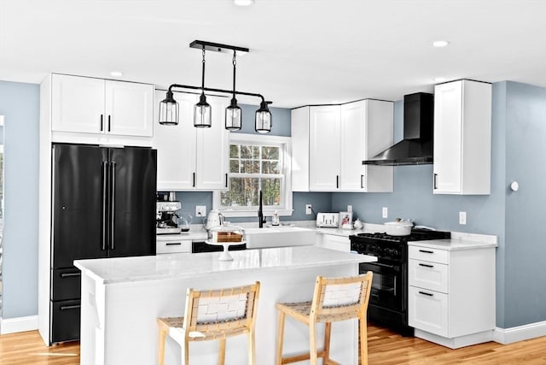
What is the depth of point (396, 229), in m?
5.328
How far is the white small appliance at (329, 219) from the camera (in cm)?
656.6
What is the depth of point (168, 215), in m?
5.395
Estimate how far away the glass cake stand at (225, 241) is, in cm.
337.9
